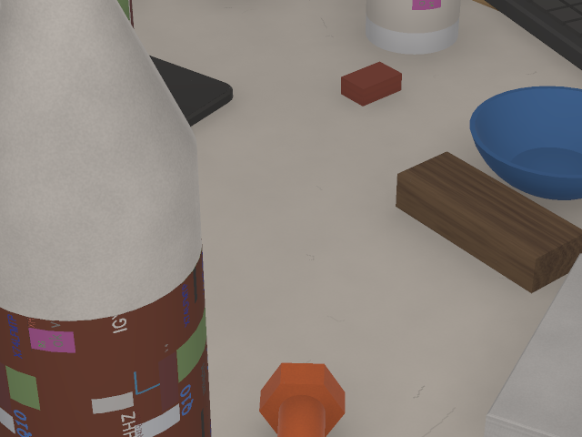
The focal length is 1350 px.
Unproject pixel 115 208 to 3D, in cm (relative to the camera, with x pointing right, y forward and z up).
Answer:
(-5.0, 38.4, 0.3)

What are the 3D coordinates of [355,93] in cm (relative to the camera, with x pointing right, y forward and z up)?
(3.9, 81.3, 7.5)

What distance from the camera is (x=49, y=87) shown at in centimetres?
37.4

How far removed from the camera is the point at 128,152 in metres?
0.384

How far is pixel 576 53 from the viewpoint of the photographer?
84.5 centimetres

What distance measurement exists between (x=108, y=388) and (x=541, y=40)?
1.760ft

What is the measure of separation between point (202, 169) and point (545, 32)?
0.857ft

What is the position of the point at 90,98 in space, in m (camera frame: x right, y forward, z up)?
(-0.056, 0.377, 0.034)

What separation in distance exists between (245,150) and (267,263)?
110 mm

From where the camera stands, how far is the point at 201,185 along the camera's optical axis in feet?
2.427

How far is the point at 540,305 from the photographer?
65.0cm

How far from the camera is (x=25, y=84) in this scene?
375 mm

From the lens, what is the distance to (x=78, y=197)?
38.0 cm

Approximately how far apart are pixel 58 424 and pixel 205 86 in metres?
0.418

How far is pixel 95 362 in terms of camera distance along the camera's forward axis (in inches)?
16.18

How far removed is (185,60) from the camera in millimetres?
862
